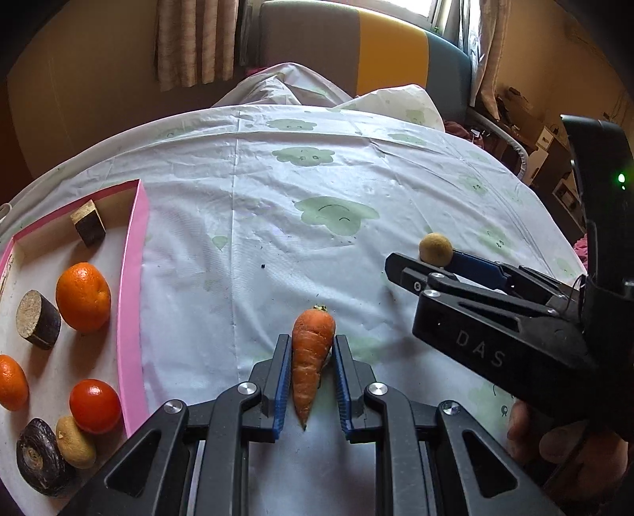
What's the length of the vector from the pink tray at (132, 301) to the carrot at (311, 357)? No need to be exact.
approx 10 cm
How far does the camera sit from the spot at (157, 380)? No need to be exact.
Somewhere near 10 cm.
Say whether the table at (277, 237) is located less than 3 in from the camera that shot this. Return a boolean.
false
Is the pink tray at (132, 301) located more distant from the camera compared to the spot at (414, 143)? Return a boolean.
false
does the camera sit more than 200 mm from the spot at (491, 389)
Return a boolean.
false
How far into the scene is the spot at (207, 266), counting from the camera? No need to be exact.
It's roughly 15 cm from the lens.
